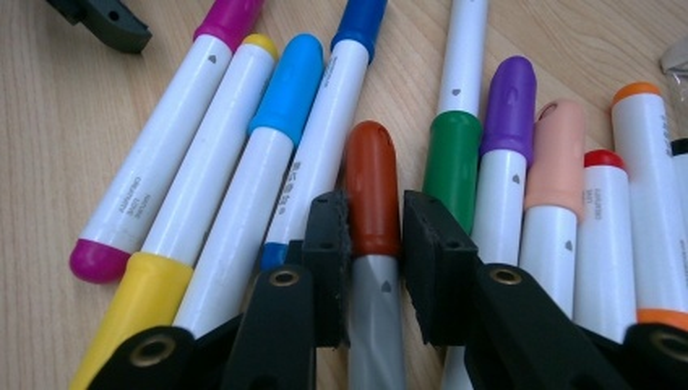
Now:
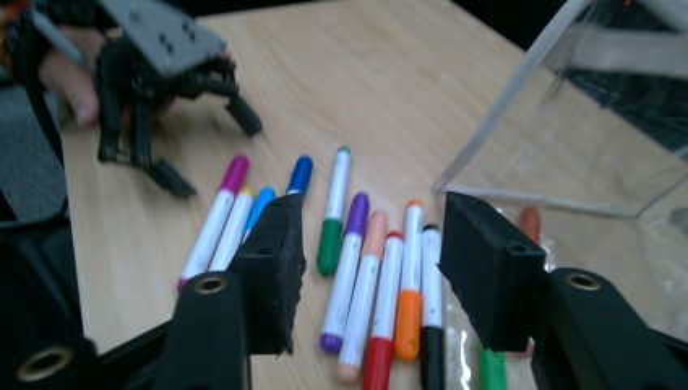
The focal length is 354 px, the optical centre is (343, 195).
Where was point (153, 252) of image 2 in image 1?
[44, 166]
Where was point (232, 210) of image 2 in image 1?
[224, 79]
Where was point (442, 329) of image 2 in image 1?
out of view
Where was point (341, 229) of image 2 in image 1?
[477, 139]
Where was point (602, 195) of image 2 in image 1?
out of view
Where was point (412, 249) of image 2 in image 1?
[658, 194]
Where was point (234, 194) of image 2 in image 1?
[230, 45]
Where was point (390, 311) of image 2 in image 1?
hidden
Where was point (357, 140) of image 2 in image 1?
out of view
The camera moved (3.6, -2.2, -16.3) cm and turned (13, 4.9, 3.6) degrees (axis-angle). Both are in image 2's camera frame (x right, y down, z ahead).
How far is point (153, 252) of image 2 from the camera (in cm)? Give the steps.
In image 1: (44, 166)
Lens distortion: small
Corrected for the turn = (44, 166) rotated by (-13, -4.9, -3.6) degrees = (-16, 270)
Disparity in x = -16 - 153 = -169 px
Pixels from centre = -16 - 343 = -359 px
Depth = (focal length * move right - pixels from centre * move ahead) / disparity = (354 * 3.6 - (-359) * (-16.3)) / (-169) = (1274.4 - 5851.7) / (-169) = -4577.3 / (-169) = 27.1 cm
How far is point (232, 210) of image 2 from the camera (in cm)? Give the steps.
In image 1: (224, 79)
Lens distortion: small
Corrected for the turn = (224, 79) rotated by (-13, -4.9, -3.6) degrees = (191, 169)
Disparity in x = 191 - 232 = -41 px
Pixels from centre = 191 - 343 = -152 px
Depth = (focal length * move right - pixels from centre * move ahead) / disparity = (354 * 3.6 - (-152) * (-16.3)) / (-41) = (1274.4 - 2477.6) / (-41) = -1203.2 / (-41) = 29.3 cm
